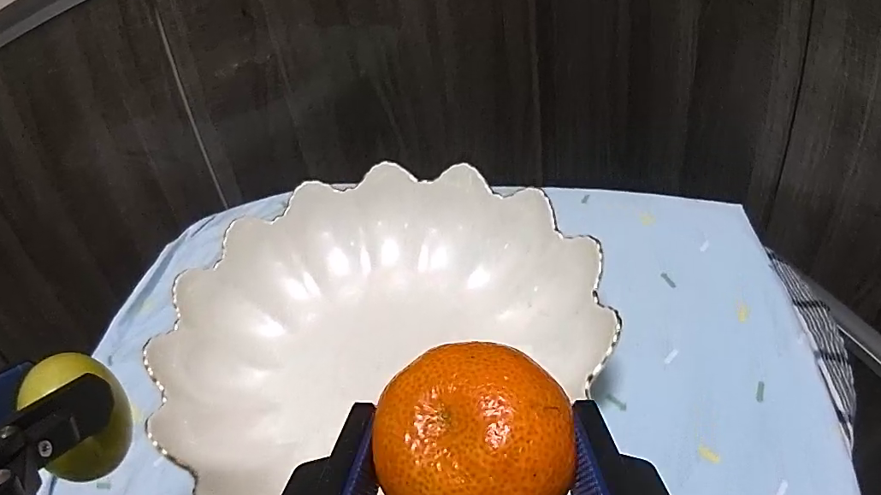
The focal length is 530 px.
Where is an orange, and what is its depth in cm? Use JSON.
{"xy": [471, 422], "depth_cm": 9.5}
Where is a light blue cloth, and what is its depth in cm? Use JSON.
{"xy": [709, 388], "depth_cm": 30.0}
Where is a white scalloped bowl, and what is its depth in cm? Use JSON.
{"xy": [324, 299], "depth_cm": 38.4}
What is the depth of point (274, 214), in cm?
48.2
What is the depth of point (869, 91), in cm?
28.7
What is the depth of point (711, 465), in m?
0.262
